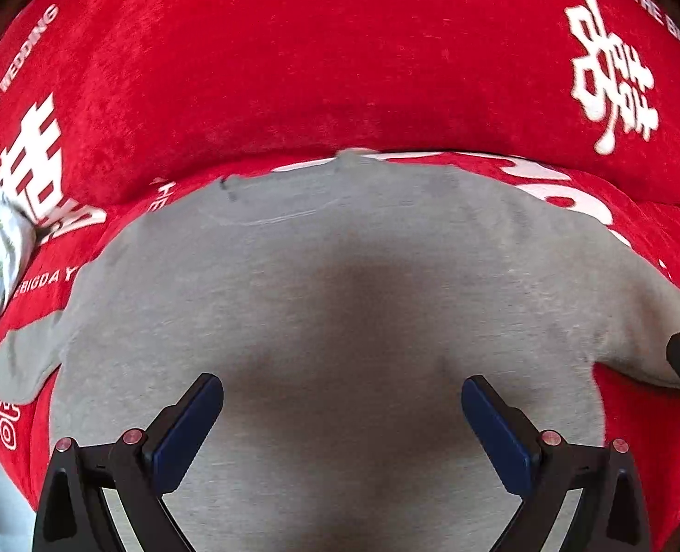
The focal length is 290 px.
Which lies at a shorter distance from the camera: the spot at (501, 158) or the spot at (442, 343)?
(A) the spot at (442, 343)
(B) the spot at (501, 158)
A
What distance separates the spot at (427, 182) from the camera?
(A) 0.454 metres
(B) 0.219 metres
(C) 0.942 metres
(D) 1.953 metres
B
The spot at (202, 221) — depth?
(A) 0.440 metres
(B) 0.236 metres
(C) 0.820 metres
B
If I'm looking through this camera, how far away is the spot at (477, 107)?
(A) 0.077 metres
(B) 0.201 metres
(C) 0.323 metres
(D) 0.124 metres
B
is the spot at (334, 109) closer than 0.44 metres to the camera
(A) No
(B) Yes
B
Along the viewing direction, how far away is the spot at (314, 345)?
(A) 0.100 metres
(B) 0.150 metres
B
